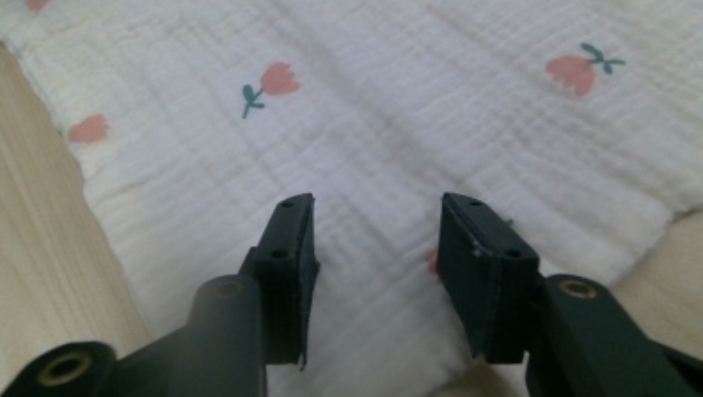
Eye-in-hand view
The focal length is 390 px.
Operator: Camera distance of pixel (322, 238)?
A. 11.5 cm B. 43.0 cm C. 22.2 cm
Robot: A
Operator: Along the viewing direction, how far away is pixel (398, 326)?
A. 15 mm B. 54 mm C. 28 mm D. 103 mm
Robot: D
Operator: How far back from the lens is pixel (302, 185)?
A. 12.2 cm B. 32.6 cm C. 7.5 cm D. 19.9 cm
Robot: A
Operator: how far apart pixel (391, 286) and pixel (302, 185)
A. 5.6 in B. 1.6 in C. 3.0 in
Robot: B
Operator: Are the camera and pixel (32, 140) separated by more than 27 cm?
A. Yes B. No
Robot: B
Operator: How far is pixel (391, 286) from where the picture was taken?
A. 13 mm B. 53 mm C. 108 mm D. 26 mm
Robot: C
